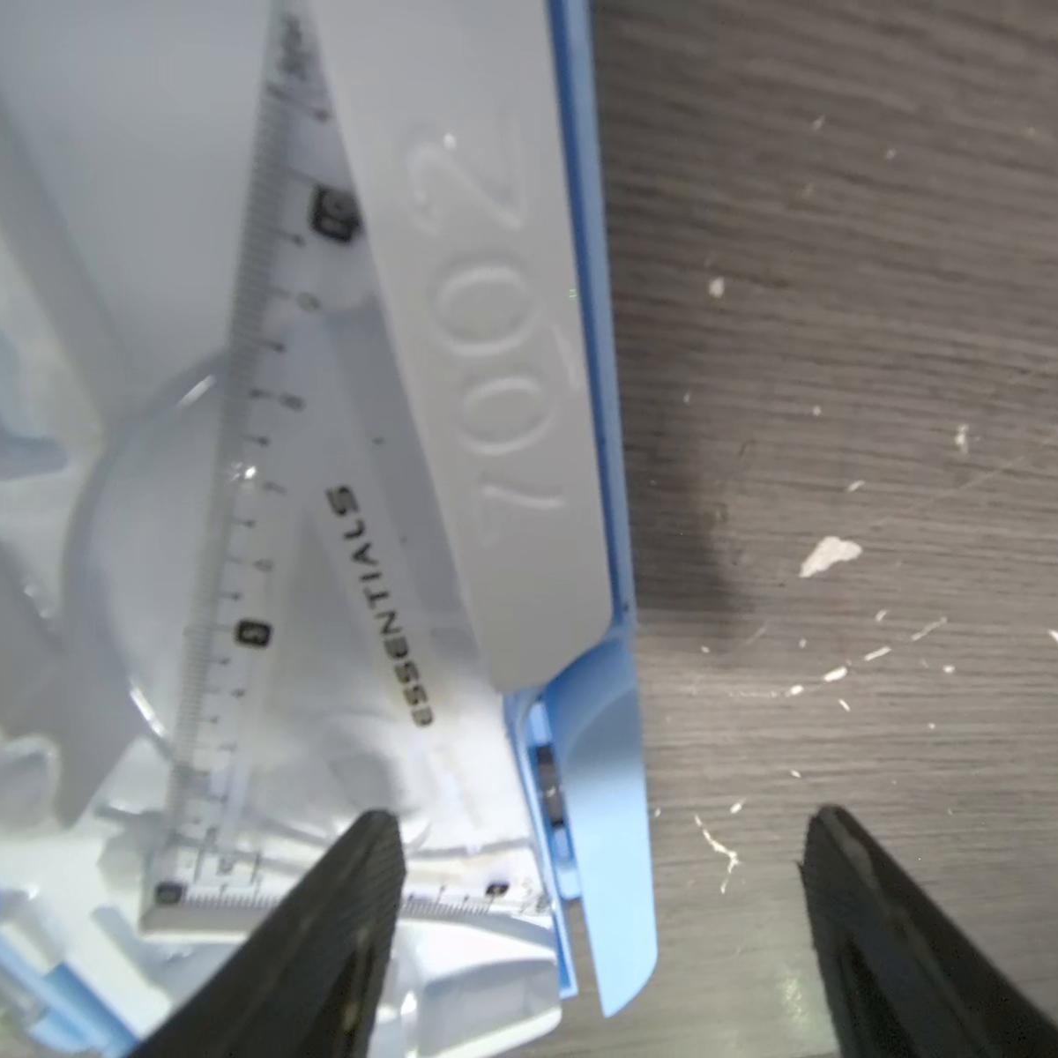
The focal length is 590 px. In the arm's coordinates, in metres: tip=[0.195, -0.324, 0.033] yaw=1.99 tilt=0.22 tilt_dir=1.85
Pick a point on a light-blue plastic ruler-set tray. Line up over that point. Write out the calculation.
Light-blue plastic ruler-set tray: at (21, 875)
Going straight down, the gripper lands at: (585, 849)
Offset right in the picture ≈ -0.083 m
Offset up in the picture ≈ 0.005 m (measured parallel to the ground, though from here the point appears below the landing spot)
Picture right, in the arm's axes = (cos(yaw), sin(yaw)) = (cos(1.99), sin(1.99)) = (-0.407, 0.913)
Picture up, in the arm's axes = (-sin(yaw), cos(yaw)) = (-0.913, -0.407)
Move = offset right · picture right + offset up · picture up = -0.083 · (-0.407, 0.913) + 0.005 · (-0.913, -0.407) = (0.029, -0.078) m
New position = tip + move = (0.195, -0.324) + (0.029, -0.078) = (0.224, -0.402) m
Length of the move = √(0.029² + (-0.078)²) = 0.083 m
Lined up already (within 0.02 m)? 0.083 ≥ 0.02, so no
